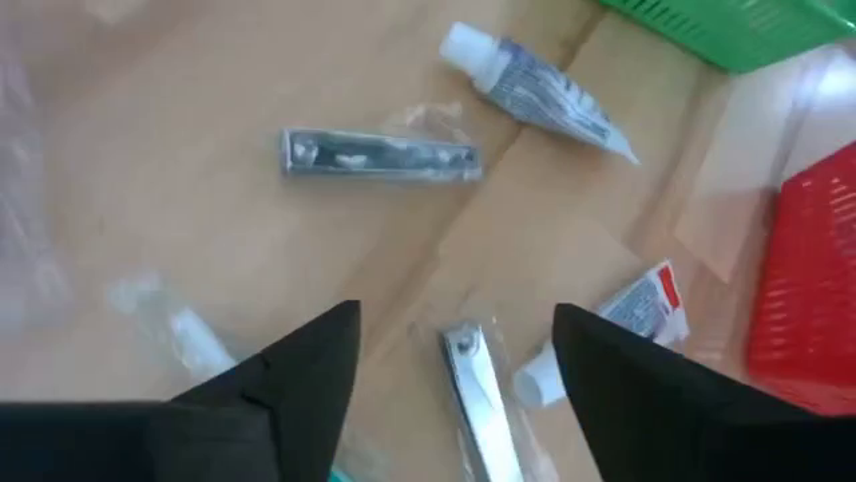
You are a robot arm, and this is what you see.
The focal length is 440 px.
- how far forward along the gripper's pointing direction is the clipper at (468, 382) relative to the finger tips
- 3.2cm in the pointing direction.
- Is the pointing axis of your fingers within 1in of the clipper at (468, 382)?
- No
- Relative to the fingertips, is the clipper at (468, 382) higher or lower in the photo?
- In the photo, the clipper at (468, 382) appears lower than the fingertips.
